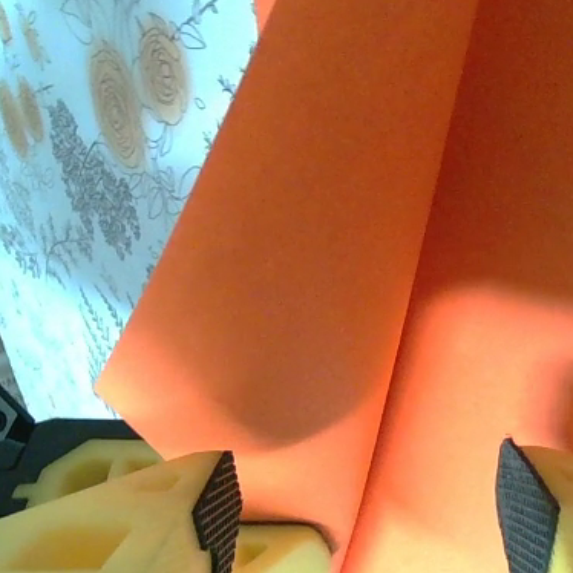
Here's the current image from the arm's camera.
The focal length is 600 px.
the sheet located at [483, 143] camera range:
4 in
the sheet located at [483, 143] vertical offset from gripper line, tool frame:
2 in up
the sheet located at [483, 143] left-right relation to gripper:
right
